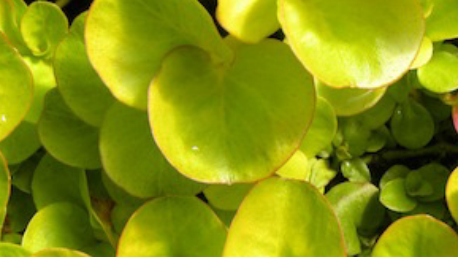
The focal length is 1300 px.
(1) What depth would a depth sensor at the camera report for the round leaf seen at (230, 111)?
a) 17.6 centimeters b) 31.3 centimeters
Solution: a
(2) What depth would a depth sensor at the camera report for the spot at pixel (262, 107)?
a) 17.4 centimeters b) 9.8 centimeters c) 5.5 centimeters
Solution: a
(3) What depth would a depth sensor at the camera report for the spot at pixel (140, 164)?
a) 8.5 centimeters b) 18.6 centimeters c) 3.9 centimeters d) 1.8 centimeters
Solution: b
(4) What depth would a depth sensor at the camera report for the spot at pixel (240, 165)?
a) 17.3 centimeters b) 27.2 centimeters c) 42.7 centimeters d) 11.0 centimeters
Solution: a
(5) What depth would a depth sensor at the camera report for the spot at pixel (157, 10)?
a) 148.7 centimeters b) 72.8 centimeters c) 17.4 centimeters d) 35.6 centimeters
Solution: c
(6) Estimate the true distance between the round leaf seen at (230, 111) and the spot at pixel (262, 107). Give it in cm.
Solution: 0.5 centimeters
